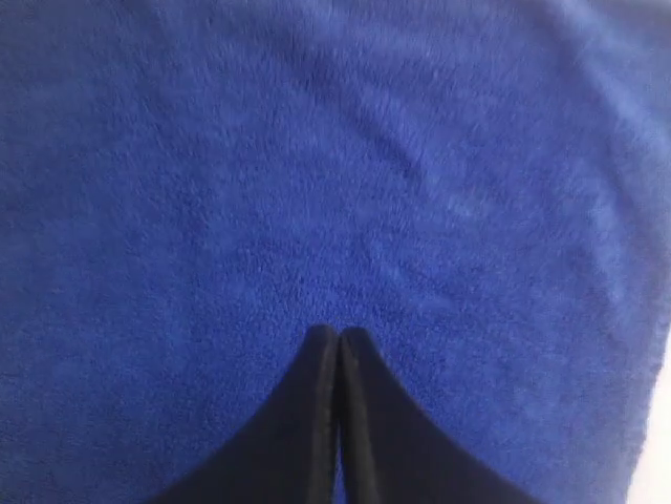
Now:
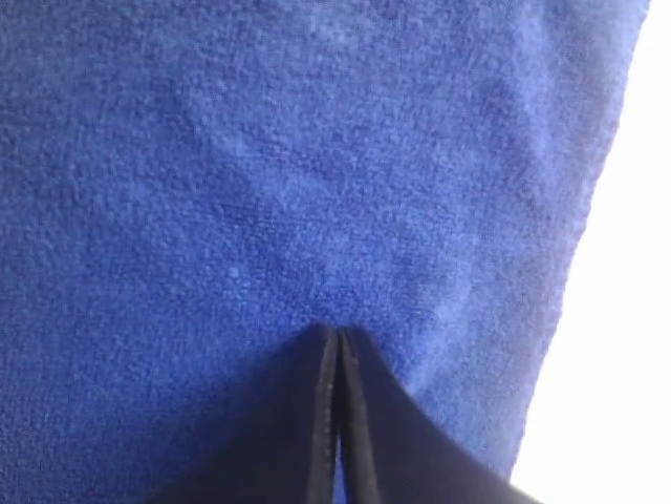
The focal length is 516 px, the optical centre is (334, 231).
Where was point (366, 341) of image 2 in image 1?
on the gripper
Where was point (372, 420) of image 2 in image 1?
on the gripper
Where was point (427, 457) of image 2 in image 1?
on the gripper
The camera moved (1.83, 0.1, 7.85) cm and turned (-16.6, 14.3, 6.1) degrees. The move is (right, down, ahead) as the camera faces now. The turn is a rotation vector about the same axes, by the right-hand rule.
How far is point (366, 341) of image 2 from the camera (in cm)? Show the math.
Match in image 1: it moves with the camera, so can't triangulate
Depth ≈ 10.7 cm
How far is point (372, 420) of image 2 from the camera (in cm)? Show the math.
Match in image 1: it moves with the camera, so can't triangulate
Depth ≈ 7.8 cm
